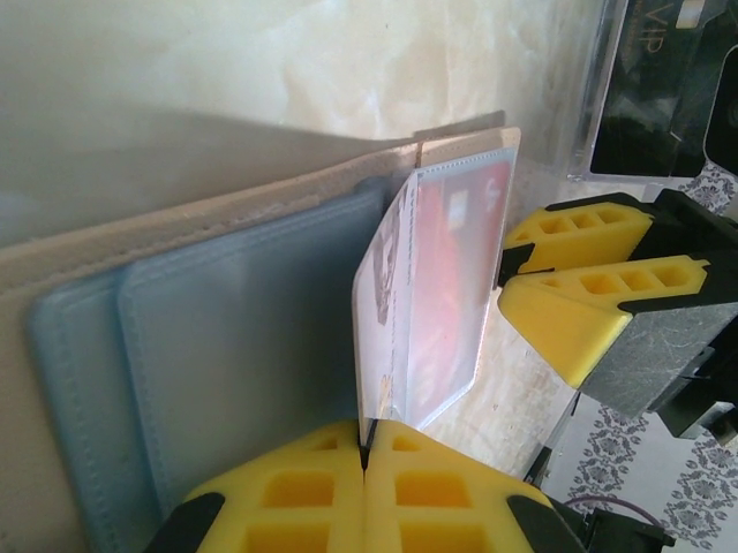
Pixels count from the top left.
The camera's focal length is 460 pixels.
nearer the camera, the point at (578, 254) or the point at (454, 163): The point at (454, 163).
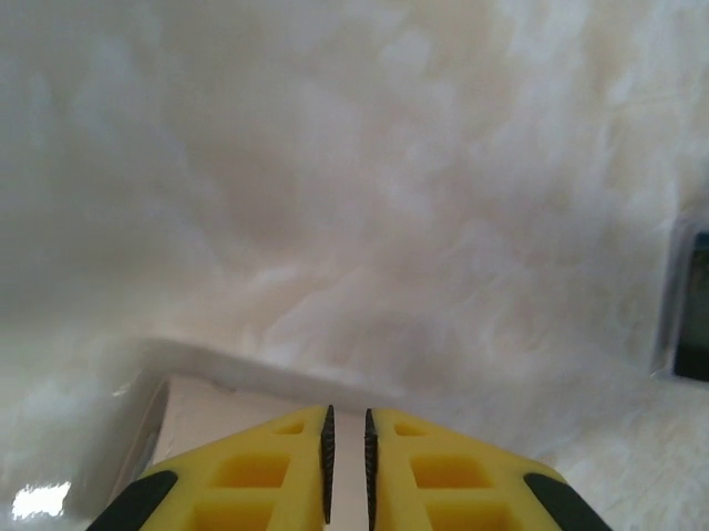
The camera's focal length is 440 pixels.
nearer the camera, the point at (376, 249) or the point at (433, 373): The point at (376, 249).
